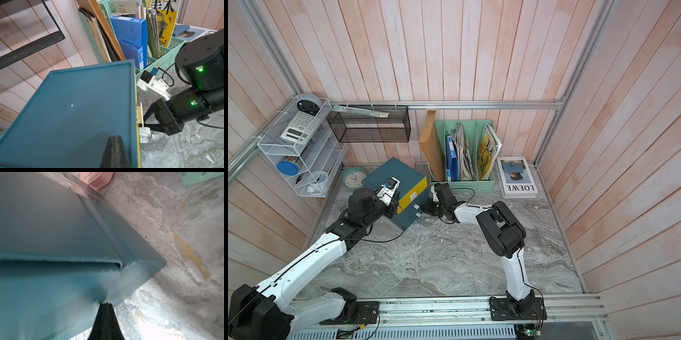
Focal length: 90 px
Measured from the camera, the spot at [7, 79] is 38.0 cm away.
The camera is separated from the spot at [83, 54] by 47.0 cm.
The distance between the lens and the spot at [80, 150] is 10.5 cm.
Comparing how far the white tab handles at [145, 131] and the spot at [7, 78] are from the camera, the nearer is the white tab handles at [145, 131].
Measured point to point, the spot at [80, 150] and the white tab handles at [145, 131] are 14.0 cm apart.
